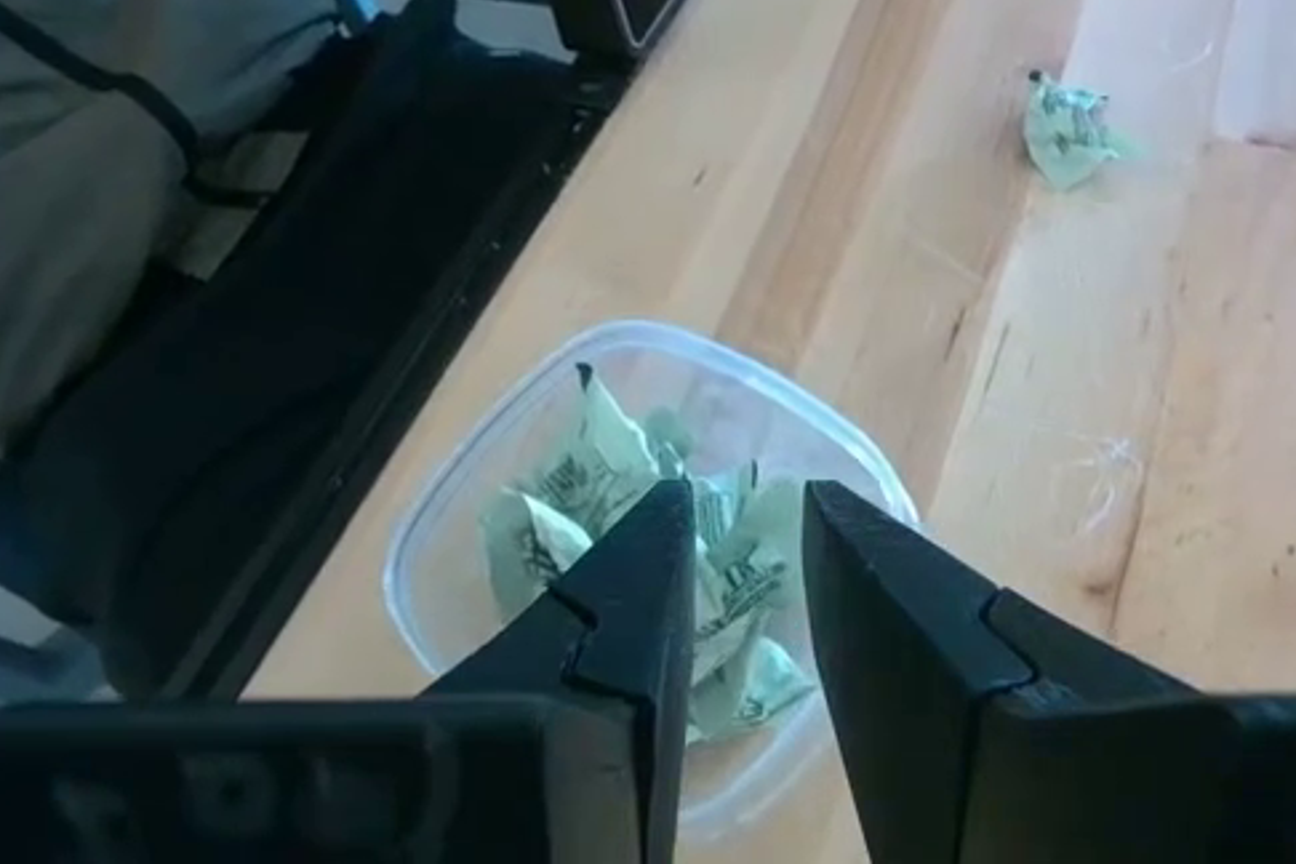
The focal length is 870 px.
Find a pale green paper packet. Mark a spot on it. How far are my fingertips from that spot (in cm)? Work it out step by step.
Where the fingertips would meet: at (768, 527), depth ≈ 10.9 cm
Pale green paper packet: at (1076, 145), depth ≈ 25.5 cm
Forward = object depth - fingertip depth = 25.5 - 10.9 = 14.6 cm
Right of the fingertips ≈ 10.5 cm
Down from the fingertips ≈ -8.7 cm
Straight-line distance = √(forward² + right² + down²) = √(14.6² + 10.5² + (-8.7)²) = 20.0 cm
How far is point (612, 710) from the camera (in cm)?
5.6
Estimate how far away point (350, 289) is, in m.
0.488
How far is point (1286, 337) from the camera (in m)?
0.222
